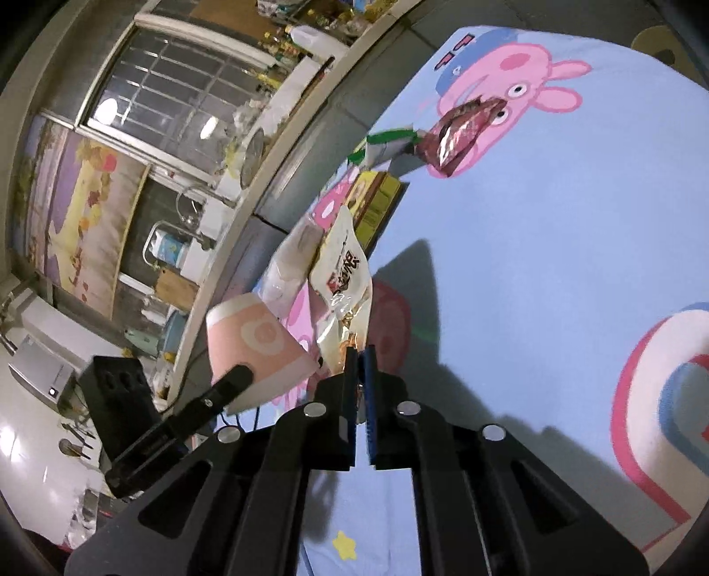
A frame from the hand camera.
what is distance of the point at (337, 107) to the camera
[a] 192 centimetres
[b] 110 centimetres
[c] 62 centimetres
[c] 62 centimetres
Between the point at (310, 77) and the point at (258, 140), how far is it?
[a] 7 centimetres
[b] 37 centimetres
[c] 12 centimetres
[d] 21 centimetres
[b] 37 centimetres
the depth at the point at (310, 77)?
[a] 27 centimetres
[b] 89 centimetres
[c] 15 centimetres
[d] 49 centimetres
[b] 89 centimetres
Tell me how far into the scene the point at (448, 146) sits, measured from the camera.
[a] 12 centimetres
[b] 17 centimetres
[b] 17 centimetres
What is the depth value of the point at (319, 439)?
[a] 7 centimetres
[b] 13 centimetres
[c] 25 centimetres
[a] 7 centimetres
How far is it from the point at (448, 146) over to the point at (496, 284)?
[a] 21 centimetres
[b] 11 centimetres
[b] 11 centimetres
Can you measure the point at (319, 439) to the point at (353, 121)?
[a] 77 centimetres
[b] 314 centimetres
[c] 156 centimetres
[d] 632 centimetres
[a] 77 centimetres
